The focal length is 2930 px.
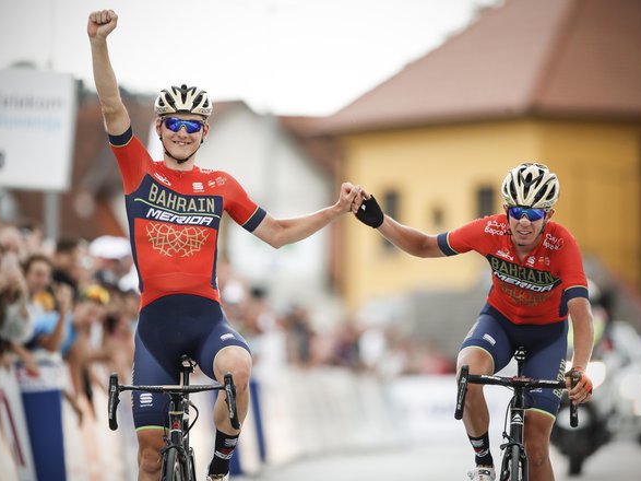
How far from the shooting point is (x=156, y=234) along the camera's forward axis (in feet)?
59.3

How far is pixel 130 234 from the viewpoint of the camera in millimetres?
18186

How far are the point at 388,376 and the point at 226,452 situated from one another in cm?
3909

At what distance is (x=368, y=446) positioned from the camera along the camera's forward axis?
167ft

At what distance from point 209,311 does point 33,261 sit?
783 cm

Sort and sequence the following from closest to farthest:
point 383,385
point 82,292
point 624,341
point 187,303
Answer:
1. point 187,303
2. point 82,292
3. point 624,341
4. point 383,385

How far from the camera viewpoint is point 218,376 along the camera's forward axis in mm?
17468

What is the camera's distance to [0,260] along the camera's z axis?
23856 mm

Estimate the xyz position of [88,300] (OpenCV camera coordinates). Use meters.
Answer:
(-2.16, 0.56, 27.37)

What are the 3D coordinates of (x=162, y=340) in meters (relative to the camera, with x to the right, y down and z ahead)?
(-0.96, 0.61, 17.87)

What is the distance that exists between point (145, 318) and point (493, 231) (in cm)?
309

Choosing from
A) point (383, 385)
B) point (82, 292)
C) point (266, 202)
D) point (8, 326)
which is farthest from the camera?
point (266, 202)

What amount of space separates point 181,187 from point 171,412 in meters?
1.67

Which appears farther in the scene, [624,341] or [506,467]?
[624,341]

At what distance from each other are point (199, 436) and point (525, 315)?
1200cm

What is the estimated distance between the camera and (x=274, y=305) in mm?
63717

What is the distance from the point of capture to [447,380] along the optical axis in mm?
56347

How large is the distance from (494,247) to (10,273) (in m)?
4.99

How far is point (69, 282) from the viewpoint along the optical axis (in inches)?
1115

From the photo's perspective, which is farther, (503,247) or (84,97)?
(84,97)

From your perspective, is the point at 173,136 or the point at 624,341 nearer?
the point at 173,136

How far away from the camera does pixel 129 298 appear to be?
2950 cm

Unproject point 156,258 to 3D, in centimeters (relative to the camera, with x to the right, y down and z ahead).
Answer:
(-101, 11, 1801)
